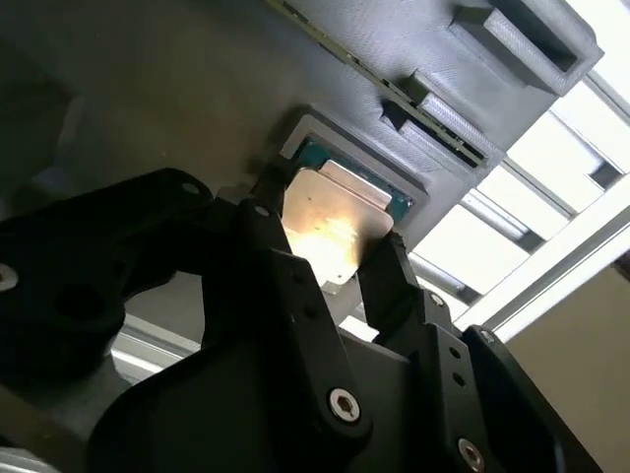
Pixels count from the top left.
Prompt: The surface at (x=505, y=139) — depth? (Unit: m)
Response: 0.147

Prompt: ok so the surface at (x=282, y=266) and the cpu at (x=330, y=237), which one is further away from the camera in this shot
Response: cpu at (x=330, y=237)

Prompt: How far off is the surface at (x=294, y=158) from whoever took this picture? (Unit: m)
Response: 0.138

Prompt: How far from the camera would you say the surface at (x=315, y=219) is? (Unit: m)
Response: 0.143

